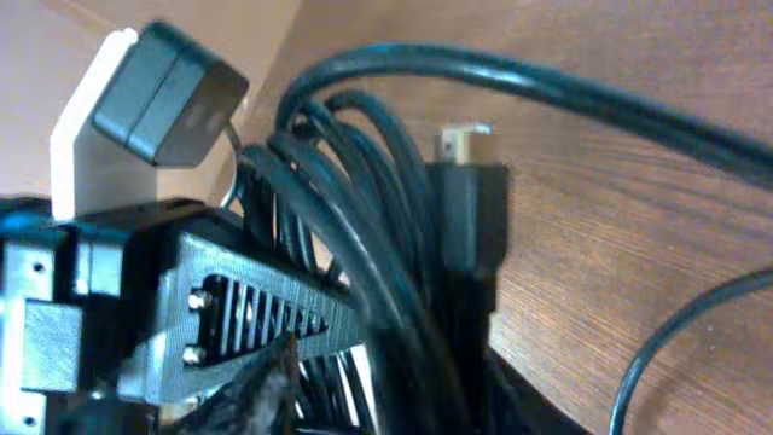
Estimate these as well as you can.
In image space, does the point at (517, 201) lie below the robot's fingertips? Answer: no
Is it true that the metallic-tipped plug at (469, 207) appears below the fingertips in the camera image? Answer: no
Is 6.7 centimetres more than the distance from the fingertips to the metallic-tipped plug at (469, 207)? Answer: yes
